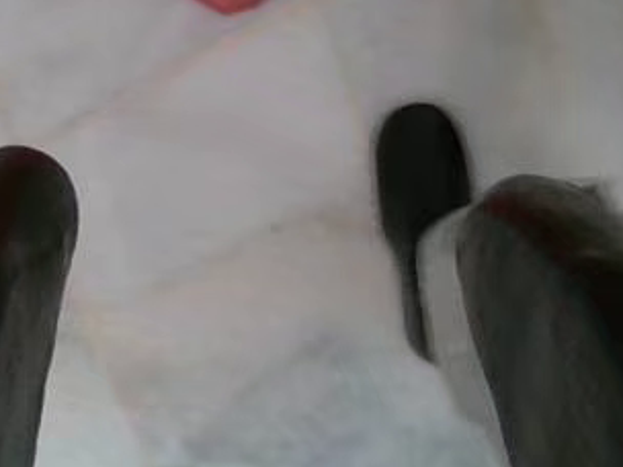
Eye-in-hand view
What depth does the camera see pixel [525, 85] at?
63.7 cm
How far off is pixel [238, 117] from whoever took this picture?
62.1 cm
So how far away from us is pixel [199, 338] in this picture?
63.5 cm
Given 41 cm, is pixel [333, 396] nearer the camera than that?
No
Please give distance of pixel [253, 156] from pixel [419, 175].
12.3 cm
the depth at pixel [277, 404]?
64.5 cm
